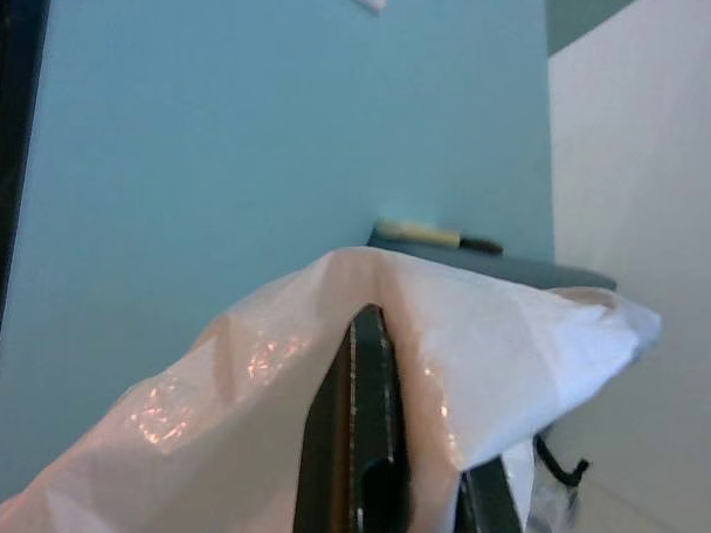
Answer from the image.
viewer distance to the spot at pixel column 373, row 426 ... 6.9 centimetres
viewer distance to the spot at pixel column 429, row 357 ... 7.8 centimetres
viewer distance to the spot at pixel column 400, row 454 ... 7.1 centimetres
